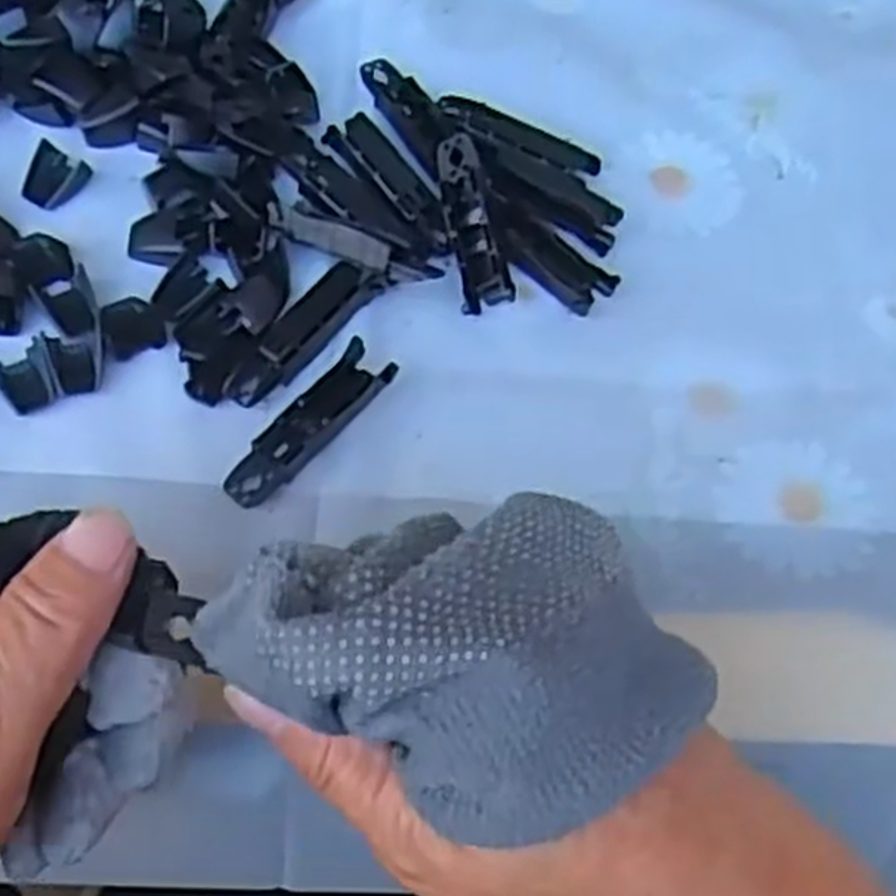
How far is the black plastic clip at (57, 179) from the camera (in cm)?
40.8
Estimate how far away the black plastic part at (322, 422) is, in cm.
35.8
